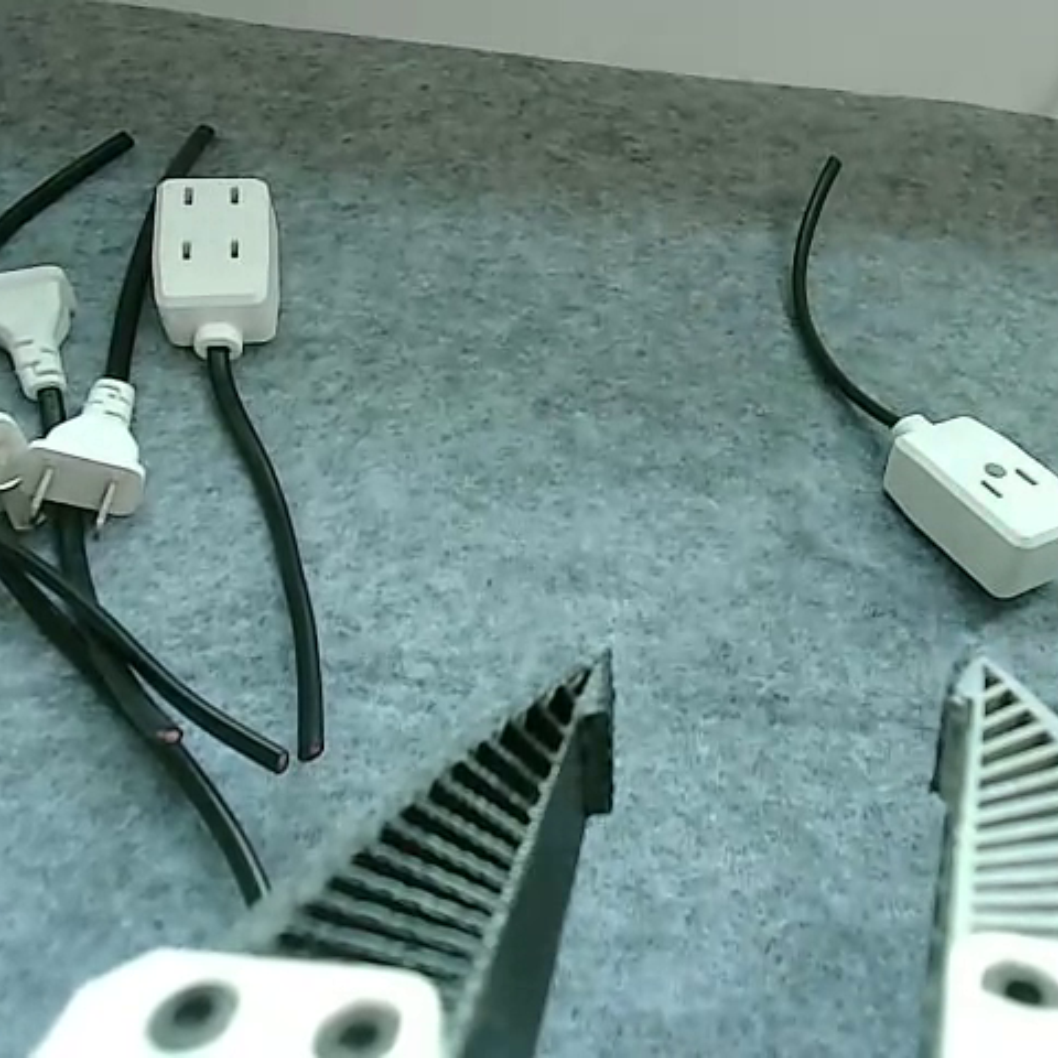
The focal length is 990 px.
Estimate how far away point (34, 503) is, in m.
0.219
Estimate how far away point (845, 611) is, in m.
0.242
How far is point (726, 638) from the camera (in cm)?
23.2
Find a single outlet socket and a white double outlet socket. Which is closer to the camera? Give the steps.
Single outlet socket: pixel (990, 505), depth ≈ 24.0 cm
White double outlet socket: pixel (210, 261), depth ≈ 26.4 cm
Depths: 24.0 < 26.4
Closer: single outlet socket
